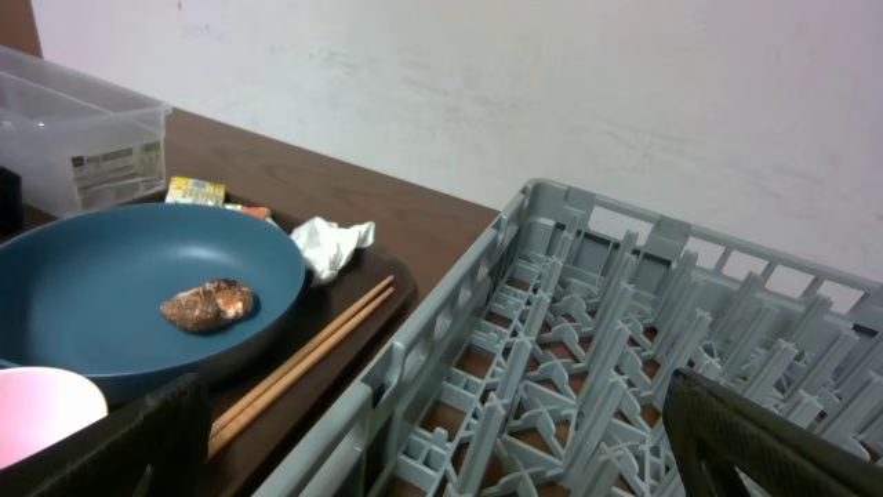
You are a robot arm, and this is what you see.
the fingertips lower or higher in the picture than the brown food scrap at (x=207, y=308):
Lower
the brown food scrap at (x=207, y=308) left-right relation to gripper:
Left
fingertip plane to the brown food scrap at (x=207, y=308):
8 inches
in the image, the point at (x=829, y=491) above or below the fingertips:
Below
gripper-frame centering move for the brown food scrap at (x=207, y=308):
Left 6 inches / down 4 inches
